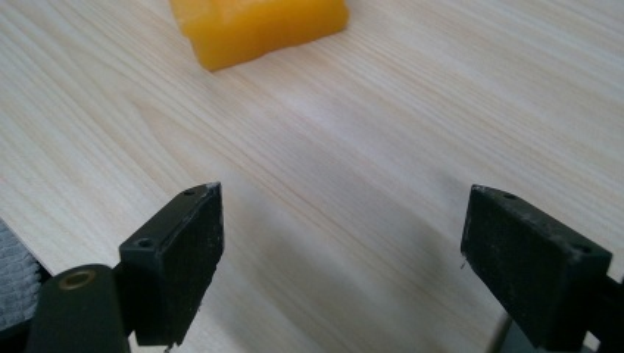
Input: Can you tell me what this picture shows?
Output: Two black gripper jaws are open above a light wood-grain surface, with a yellow-orange object partly visible at the top edge and a bit of grey textured material at the left.
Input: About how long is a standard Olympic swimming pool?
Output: 50 metres
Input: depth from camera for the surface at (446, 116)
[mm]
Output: 138
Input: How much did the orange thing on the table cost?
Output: I can't tell its price from a photo.
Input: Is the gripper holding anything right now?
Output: No, its jaws are empty.
